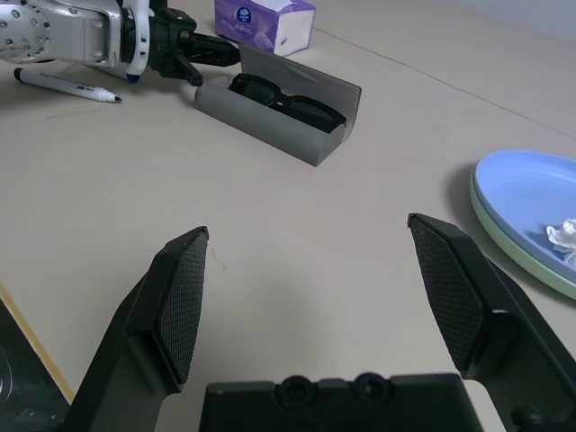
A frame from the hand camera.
Question: distance camera the pale green plate near column 504, row 241
I need it in mm. Reply in plain English.
Answer: 278 millimeters, roughly.

Question: Taking depth into account, what's the distance between the pale green plate near column 504, row 241 and the white marker pen near column 67, row 87? I need it in mm. Reply in plain English.
Answer: Just about 446 millimeters.

Question: I need the actual distance from the point at column 145, row 45 to the point at column 198, row 258, not the on-screen one. I need it in mm. Reply in plain English.
Answer: I get 295 millimeters.

